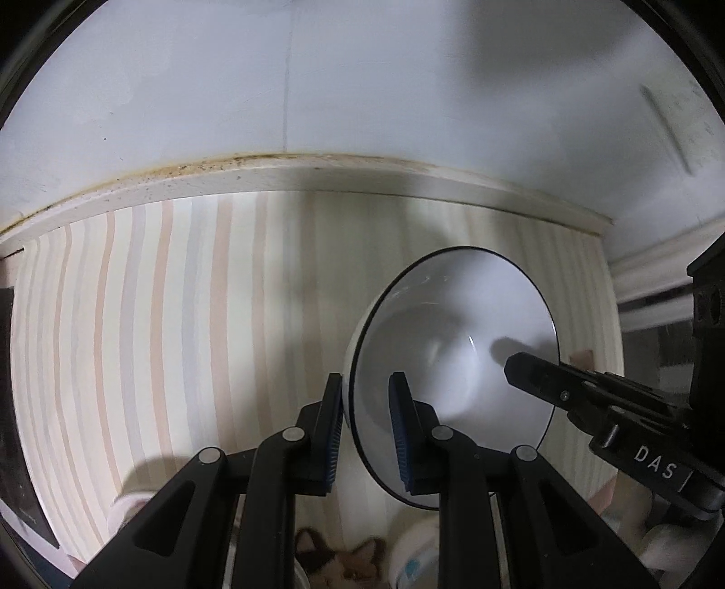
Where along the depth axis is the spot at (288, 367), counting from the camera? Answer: 235 mm.
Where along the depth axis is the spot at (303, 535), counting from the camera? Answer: 203 mm.
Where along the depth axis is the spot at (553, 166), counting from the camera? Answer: 256 mm.
